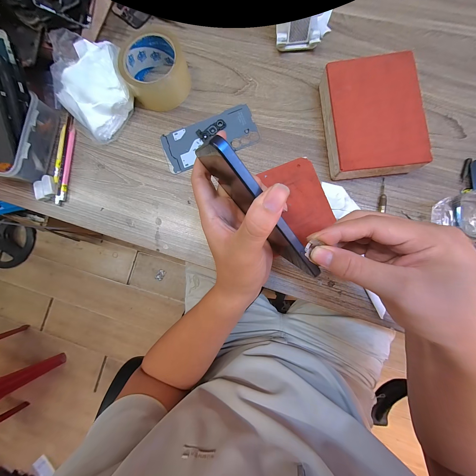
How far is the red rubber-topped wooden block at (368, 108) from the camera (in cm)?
28.8
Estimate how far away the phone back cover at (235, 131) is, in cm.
32.5
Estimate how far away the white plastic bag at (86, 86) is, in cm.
32.8
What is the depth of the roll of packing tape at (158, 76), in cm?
31.9
